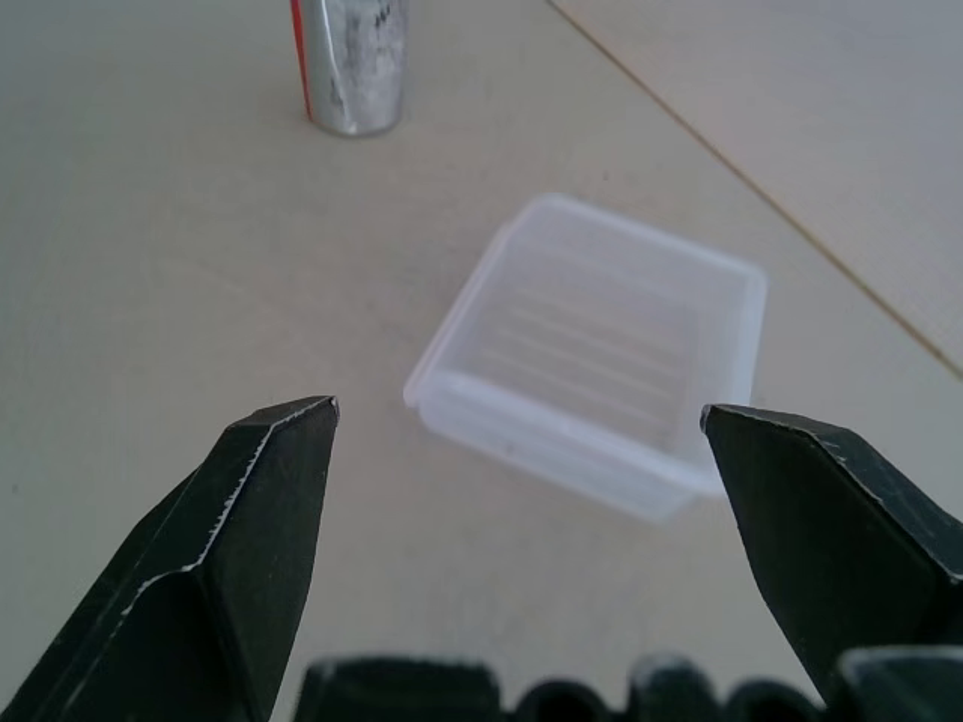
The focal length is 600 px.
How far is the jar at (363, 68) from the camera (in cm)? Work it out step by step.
Physical size ≈ 5.2 cm
Edges: (300, 68), (404, 68)
Size in the image = 404 - 300 = 104 px
Distance from the camera = focal length · physical size / size in the image = 600 · 5.2 / 104 = 30.0 cm
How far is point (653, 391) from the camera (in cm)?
24.3
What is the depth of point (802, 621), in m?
0.08
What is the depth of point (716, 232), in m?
0.31
